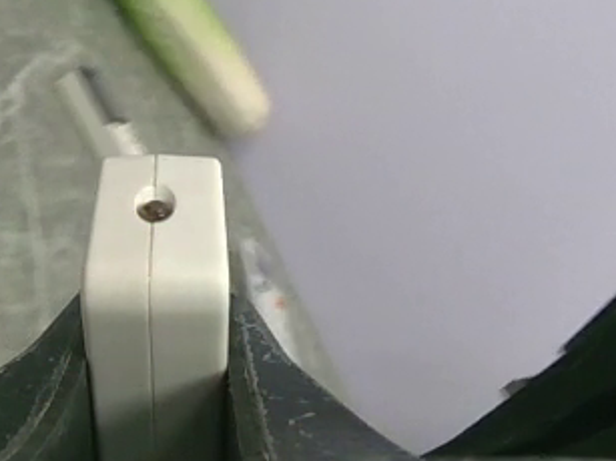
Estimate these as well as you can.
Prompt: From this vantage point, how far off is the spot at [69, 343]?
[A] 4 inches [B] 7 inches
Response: [A] 4 inches

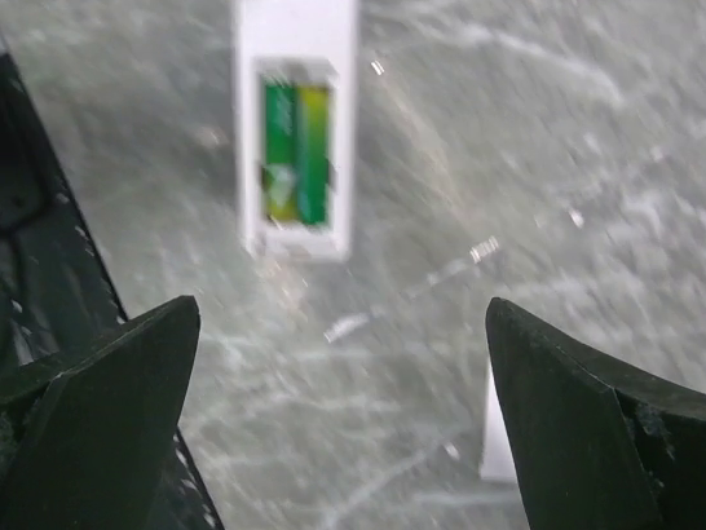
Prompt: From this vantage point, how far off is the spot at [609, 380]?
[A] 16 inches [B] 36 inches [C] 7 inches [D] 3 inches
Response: [D] 3 inches

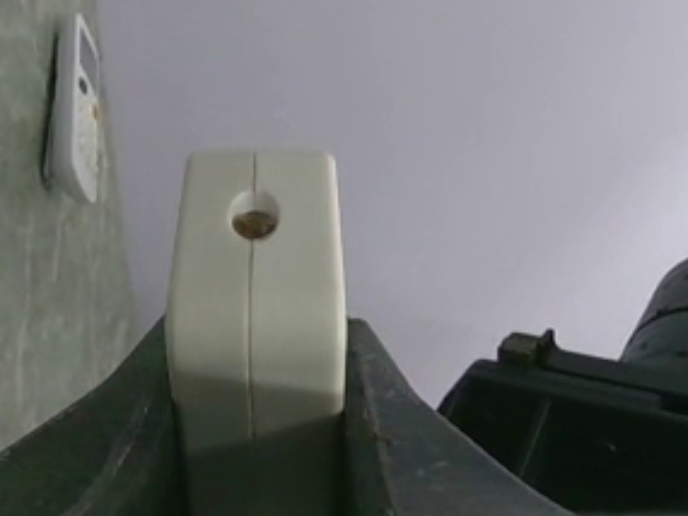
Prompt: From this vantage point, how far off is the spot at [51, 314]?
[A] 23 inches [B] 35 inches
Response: [A] 23 inches

